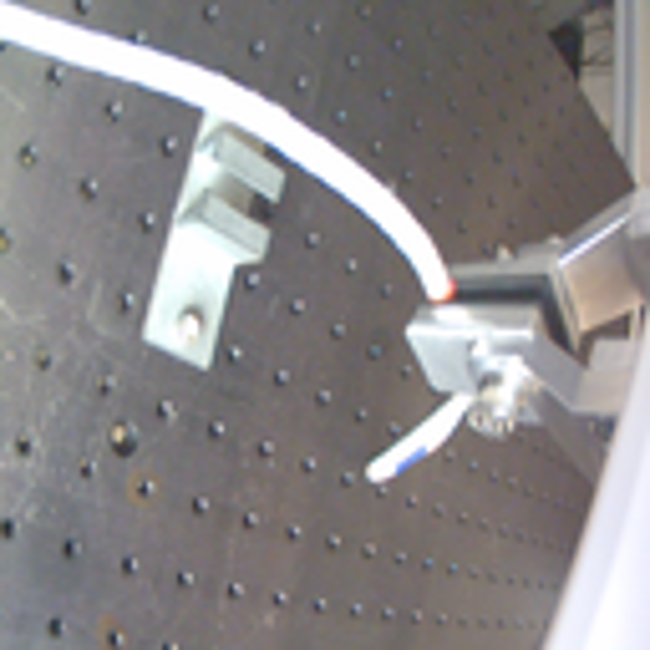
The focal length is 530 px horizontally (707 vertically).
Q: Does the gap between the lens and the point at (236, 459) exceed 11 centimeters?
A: Yes
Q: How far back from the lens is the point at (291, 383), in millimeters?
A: ~236 millimeters
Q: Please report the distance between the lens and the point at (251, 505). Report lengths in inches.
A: ~8.8 inches
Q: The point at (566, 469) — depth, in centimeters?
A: ~38.9 centimeters
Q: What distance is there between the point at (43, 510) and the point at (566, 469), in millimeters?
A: ~369 millimeters
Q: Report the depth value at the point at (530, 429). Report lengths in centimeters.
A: ~35.3 centimeters
